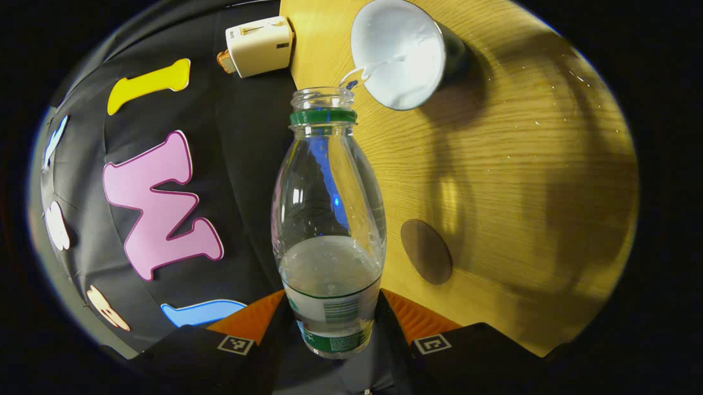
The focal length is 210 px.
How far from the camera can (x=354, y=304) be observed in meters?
0.09

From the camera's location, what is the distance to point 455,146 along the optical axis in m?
0.12

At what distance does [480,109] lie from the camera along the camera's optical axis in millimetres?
87

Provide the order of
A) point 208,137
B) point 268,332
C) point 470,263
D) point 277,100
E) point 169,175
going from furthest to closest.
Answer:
point 277,100 → point 208,137 → point 169,175 → point 470,263 → point 268,332

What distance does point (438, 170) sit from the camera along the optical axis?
14.5cm

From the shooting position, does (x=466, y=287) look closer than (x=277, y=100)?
Yes

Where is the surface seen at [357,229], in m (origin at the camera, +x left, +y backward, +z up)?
(-0.003, -0.088, -0.015)

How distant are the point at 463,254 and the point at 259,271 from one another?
1.485 ft

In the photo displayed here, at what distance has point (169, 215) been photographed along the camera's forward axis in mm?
332

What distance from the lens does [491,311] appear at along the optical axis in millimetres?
114

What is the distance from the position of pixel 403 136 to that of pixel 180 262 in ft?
1.76

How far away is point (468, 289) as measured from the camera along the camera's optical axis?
143 millimetres

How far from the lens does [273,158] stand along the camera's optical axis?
471 millimetres

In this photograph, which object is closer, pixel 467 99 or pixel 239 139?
pixel 467 99

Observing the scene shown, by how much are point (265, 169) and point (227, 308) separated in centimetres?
41.6

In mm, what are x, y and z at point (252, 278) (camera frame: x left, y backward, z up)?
(237, -424, -225)

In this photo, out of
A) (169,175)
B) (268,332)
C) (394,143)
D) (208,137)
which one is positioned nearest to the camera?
(268,332)

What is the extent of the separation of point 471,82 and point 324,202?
0.11 metres

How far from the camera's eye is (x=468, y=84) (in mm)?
85

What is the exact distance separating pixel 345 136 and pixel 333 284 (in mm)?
77

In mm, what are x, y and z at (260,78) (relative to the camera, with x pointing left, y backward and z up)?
(254, -459, 393)

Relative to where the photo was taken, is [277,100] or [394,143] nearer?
[394,143]

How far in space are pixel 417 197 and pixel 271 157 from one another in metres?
0.40
